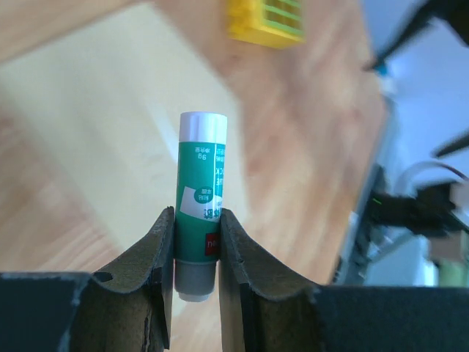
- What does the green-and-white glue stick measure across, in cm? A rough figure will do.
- 2 cm.
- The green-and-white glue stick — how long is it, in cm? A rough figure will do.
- 8 cm.
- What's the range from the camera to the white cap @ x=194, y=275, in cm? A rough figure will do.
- 12 cm.
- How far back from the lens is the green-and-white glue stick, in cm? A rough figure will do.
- 12 cm.
